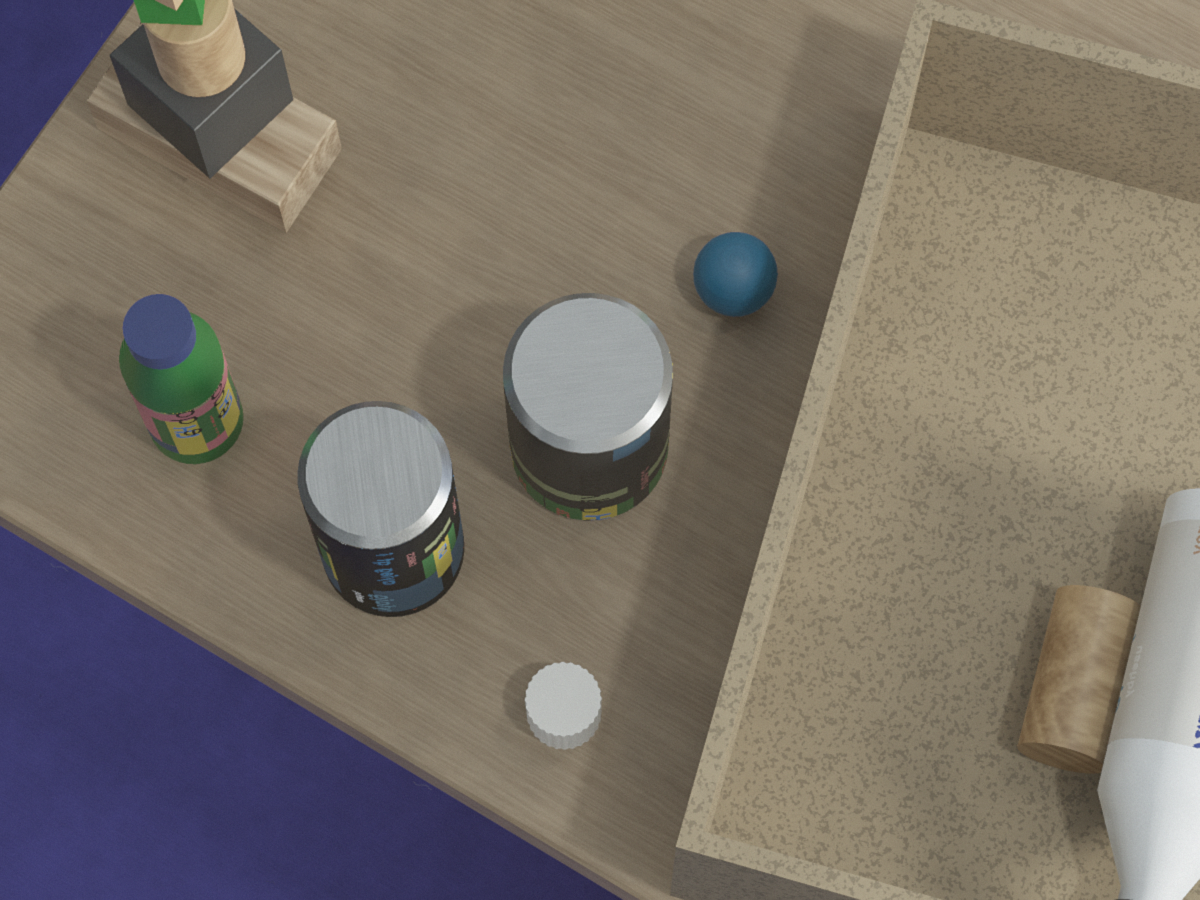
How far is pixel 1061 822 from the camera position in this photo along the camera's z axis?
52.60 inches

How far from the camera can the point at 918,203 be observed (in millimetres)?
1429

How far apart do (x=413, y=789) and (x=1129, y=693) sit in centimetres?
91.5

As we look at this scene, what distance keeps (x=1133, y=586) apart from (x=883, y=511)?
4.71 inches

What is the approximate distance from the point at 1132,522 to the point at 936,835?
0.575ft

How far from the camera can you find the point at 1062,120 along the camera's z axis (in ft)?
4.550

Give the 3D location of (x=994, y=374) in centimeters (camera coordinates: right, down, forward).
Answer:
(18.6, -3.6, 140.2)

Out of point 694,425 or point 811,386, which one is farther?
point 694,425

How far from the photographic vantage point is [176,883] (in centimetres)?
210.9

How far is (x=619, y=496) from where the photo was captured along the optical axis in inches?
53.24

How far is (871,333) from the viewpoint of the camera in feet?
4.622

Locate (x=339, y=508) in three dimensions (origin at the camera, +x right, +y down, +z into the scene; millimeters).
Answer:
(-110, 25, 1258)

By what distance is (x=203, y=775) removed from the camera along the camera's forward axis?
2133 mm

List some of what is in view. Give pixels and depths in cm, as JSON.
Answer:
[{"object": "can", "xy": [588, 405], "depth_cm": 128.5}, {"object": "cap", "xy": [563, 705], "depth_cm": 132.8}]

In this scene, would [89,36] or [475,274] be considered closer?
[475,274]

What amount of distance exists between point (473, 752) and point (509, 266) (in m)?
0.237

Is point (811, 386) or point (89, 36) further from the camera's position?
point (89, 36)

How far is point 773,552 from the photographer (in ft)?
4.114
